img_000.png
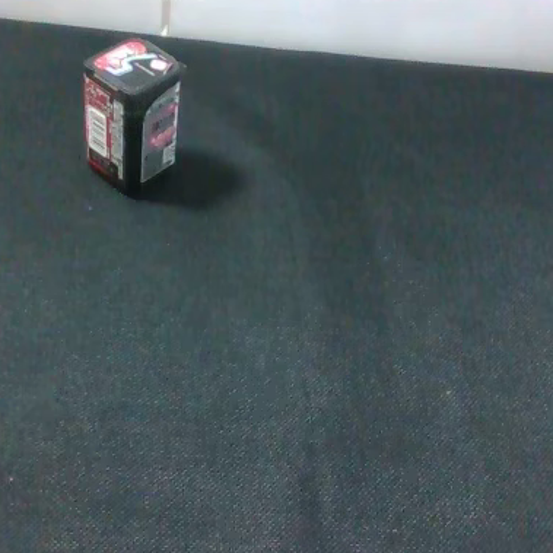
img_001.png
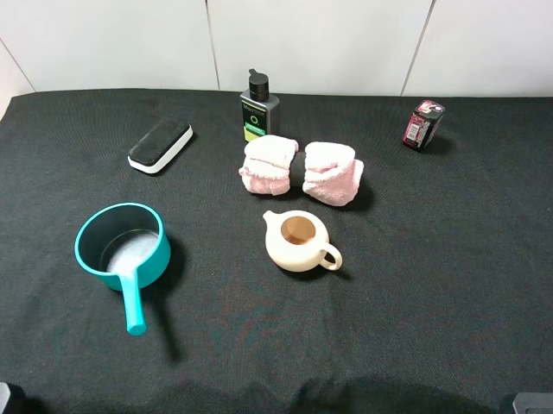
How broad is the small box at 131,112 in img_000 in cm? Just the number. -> 5.3
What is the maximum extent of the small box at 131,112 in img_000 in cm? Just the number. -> 8.8
